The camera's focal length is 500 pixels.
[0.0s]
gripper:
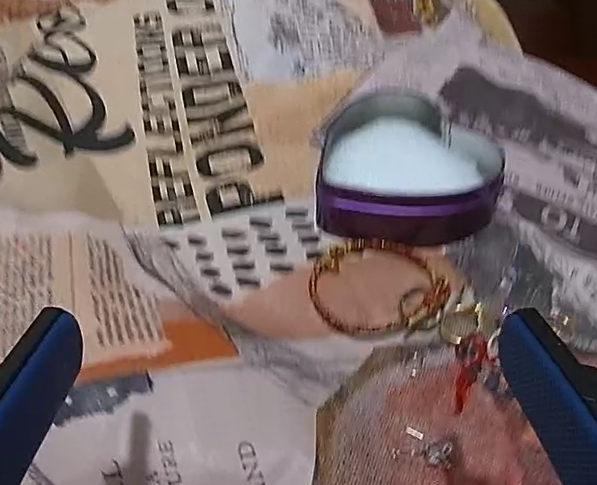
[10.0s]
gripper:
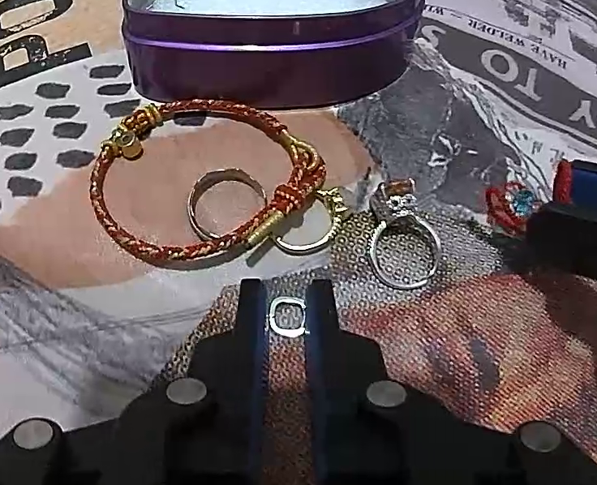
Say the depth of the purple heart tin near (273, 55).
It's roughly 0.135 m from the lens.
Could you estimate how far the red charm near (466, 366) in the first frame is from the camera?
I'd estimate 0.206 m.
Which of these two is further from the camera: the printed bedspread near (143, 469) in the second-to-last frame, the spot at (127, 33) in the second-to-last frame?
The spot at (127, 33) in the second-to-last frame is further away.
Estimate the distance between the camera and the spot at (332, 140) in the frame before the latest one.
It's roughly 0.266 m from the lens.
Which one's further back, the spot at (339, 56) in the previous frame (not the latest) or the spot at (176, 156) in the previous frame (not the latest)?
That would be the spot at (339, 56) in the previous frame (not the latest).
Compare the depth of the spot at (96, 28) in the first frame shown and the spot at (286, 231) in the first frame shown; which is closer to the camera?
The spot at (286, 231) in the first frame shown is the nearer one.
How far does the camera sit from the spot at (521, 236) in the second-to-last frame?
Roughly 0.250 m.
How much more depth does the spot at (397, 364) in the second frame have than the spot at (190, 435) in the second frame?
Around 0.043 m deeper.
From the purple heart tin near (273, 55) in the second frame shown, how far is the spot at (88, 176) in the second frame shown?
Around 0.064 m.
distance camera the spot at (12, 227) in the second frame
That's 0.122 m.
